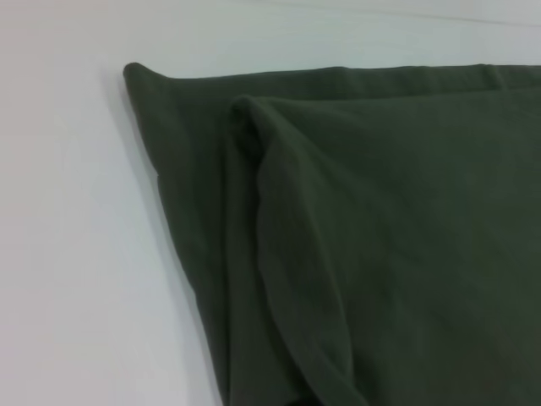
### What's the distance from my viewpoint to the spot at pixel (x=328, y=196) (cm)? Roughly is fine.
27

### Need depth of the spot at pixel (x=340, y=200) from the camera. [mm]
275

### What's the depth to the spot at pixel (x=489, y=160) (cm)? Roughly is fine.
33

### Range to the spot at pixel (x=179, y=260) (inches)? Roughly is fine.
9

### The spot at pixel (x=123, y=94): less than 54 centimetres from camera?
Yes

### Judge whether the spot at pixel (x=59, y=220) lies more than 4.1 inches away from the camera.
Yes

